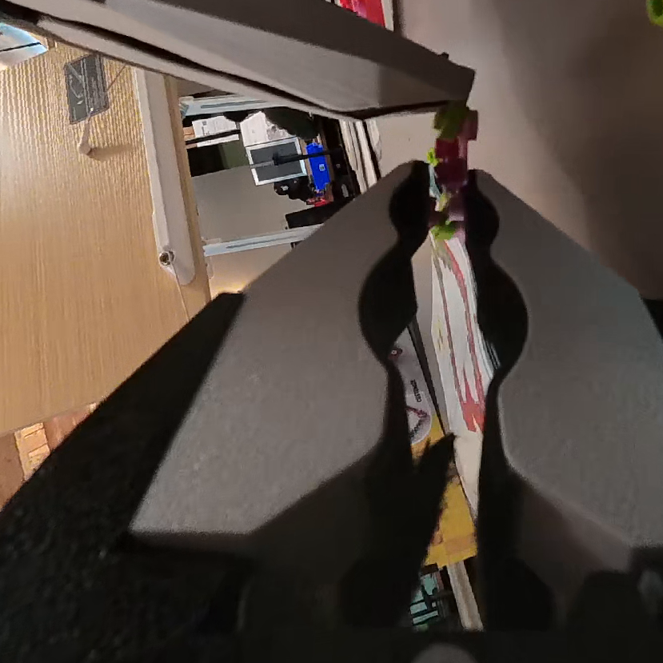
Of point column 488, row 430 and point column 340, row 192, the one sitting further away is point column 340, row 192.
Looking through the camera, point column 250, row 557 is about 69 millimeters away.
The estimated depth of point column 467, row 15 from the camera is 161 millimeters.
